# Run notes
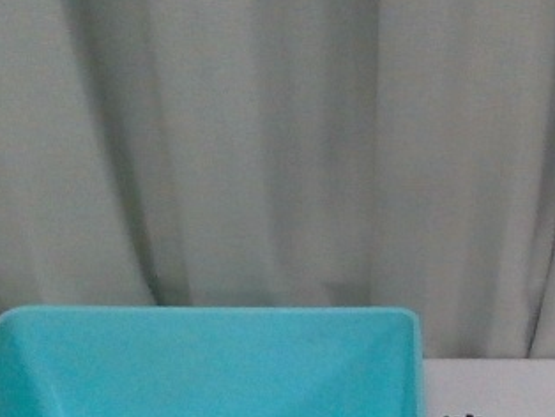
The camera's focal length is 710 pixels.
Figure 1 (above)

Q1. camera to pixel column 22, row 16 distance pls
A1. 412 millimeters.

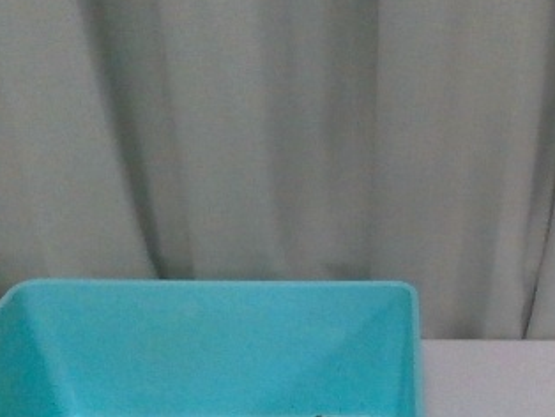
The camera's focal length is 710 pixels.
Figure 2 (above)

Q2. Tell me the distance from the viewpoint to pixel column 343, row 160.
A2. 480 millimeters.

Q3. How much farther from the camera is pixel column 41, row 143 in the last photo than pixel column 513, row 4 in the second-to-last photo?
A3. 90 millimeters.

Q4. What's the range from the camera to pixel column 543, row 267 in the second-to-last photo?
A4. 471 millimeters.

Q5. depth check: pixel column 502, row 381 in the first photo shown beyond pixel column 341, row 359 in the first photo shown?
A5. Yes.

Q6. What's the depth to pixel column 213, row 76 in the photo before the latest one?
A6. 418 millimeters.

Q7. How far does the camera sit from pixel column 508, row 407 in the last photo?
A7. 459 millimeters.

